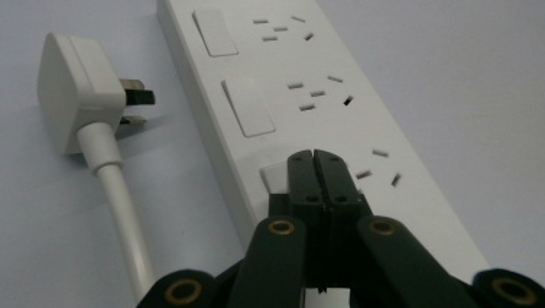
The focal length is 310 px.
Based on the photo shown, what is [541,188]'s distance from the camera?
0.630 feet

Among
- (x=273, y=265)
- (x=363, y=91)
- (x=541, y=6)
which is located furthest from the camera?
(x=541, y=6)

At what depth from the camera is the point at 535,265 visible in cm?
16.1

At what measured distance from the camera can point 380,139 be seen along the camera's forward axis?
0.474 ft

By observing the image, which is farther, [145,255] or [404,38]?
[404,38]

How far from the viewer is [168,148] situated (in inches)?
5.60

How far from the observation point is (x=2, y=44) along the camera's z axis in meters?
0.15

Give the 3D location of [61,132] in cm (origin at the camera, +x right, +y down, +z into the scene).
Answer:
(-7.8, -0.8, 11.7)

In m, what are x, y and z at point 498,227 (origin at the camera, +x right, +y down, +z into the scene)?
(0.124, 0.041, 0.167)

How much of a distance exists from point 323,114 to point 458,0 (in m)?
0.25

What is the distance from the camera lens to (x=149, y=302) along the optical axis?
0.179 feet

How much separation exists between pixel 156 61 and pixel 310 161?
0.365 feet

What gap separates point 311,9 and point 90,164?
0.14 meters

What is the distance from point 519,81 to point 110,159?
300mm

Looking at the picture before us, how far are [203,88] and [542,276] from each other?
0.20 m

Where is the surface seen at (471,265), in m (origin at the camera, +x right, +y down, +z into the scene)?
(0.080, 0.045, 0.122)

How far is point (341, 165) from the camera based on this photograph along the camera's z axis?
9.4cm

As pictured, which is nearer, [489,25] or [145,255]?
[145,255]

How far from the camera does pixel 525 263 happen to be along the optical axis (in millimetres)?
160

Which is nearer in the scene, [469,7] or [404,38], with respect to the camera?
[404,38]

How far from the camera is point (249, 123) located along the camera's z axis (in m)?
0.13

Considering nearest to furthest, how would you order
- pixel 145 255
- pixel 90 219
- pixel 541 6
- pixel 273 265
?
pixel 273 265, pixel 145 255, pixel 90 219, pixel 541 6

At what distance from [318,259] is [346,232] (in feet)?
0.03
